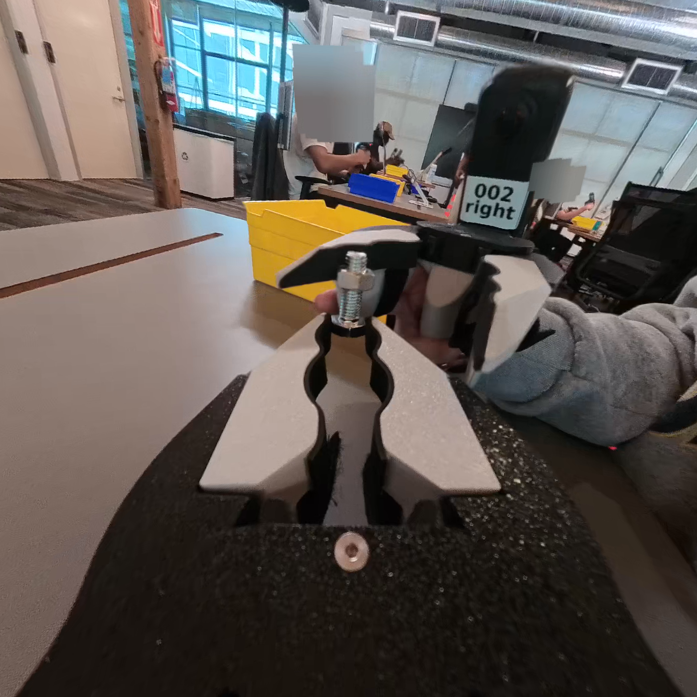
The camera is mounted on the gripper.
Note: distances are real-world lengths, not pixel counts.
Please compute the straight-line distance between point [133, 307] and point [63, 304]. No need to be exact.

About 6 centimeters.

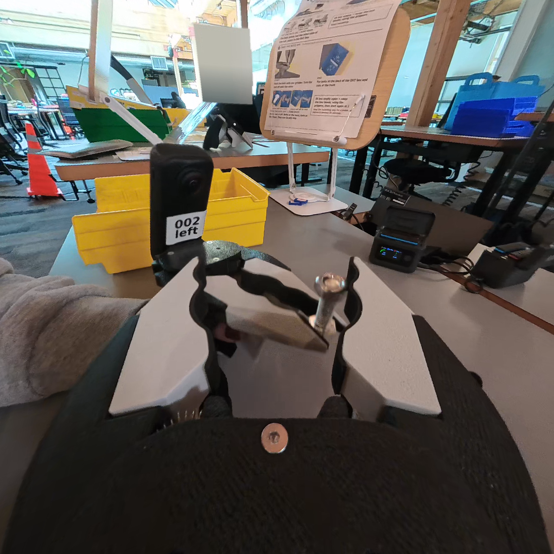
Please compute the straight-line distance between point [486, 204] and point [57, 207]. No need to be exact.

About 382 centimeters.

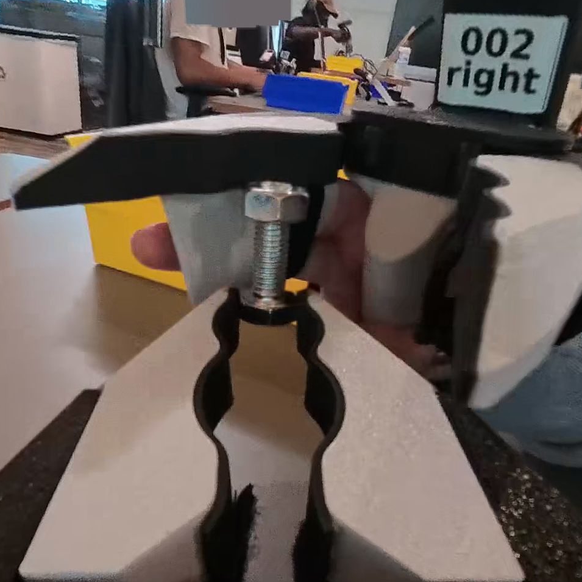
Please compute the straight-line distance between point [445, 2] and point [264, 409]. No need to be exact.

About 20 centimeters.

